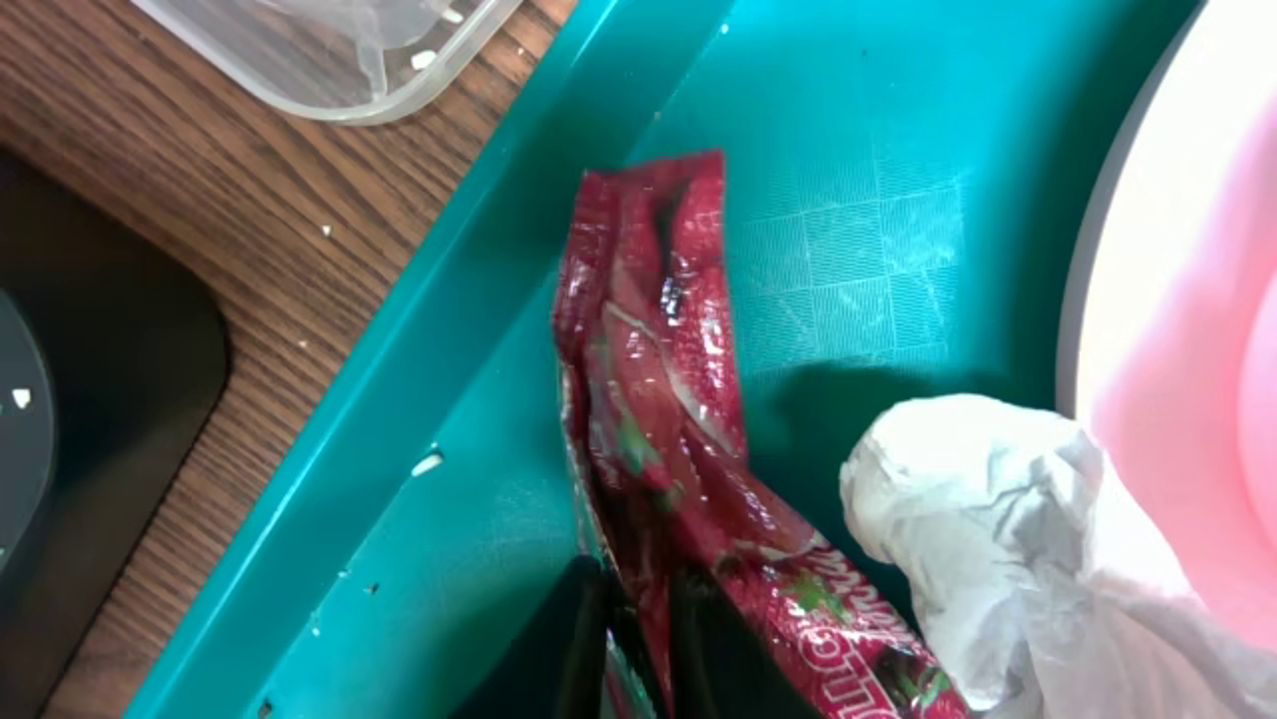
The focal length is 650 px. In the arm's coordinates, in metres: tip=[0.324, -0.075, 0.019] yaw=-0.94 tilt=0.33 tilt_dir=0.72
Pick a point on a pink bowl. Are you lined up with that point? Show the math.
Pink bowl: pixel (1168, 328)
Where the gripper would land: (638, 529)
Gap right in the picture ~ 0.078 m
Gap up in the picture ~ 0.039 m
Picture right, in the arm's axes = (cos(yaw), sin(yaw)) = (cos(-0.94), sin(-0.94)) = (0.590, -0.808)
Picture up, in the arm's axes = (-sin(yaw), cos(yaw)) = (0.808, 0.590)
Move = gap right * picture right + gap up * picture up = 0.078 * (0.590, -0.808) + 0.039 * (0.808, 0.590) = (0.078, -0.040) m
Goal = tip + move = (0.324, -0.075) + (0.078, -0.040) = (0.402, -0.115) m
Length of the move = sqrt(0.078**2 + (-0.040)**2) = 0.088 m
Lined up (within 0.02 m)? 0.088 >= 0.02, so no
